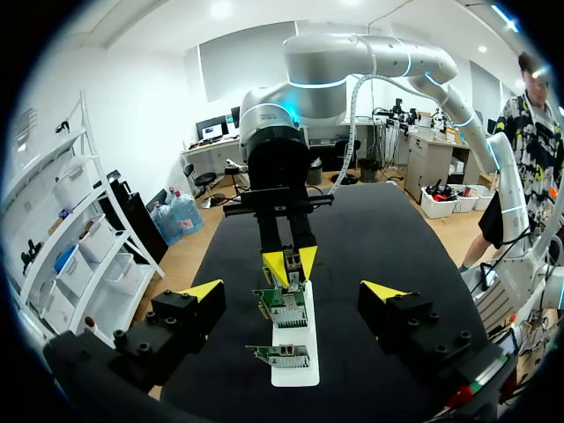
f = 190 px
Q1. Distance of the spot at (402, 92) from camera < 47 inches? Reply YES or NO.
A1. NO

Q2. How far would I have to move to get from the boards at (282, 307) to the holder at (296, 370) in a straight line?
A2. 5.2 inches

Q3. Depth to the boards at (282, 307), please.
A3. 9.5 inches

